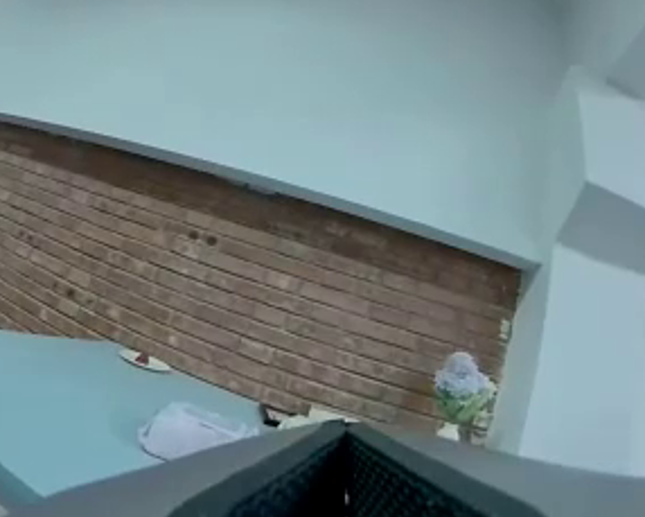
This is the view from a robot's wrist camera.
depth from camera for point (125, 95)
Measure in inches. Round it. 47 inches
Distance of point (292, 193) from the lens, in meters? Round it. 1.11 meters
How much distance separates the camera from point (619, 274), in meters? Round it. 0.86 meters
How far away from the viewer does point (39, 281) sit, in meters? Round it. 1.13 meters
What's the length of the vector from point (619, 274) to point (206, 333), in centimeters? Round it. 134 centimeters
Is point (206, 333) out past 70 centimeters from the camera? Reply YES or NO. YES
